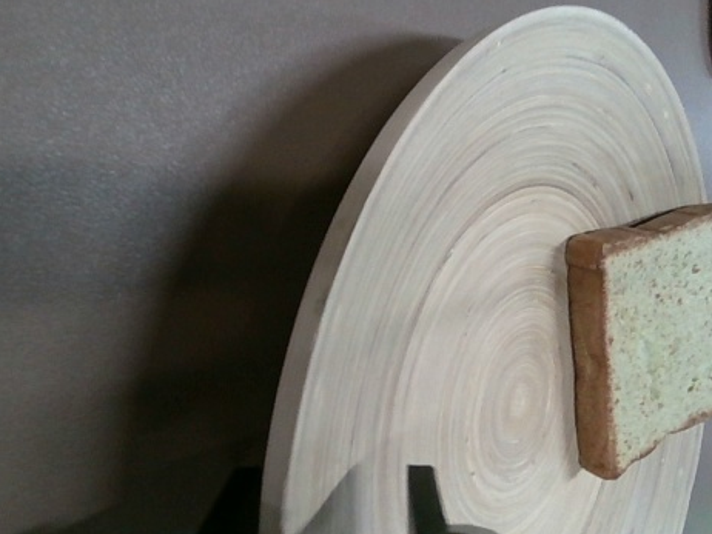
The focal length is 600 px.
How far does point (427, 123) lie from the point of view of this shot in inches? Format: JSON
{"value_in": 5.9}
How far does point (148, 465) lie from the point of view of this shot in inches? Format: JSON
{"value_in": 5.7}
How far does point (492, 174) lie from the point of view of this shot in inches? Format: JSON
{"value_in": 7.9}
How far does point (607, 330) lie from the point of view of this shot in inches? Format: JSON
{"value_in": 10.0}
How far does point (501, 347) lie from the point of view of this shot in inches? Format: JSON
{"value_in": 9.1}
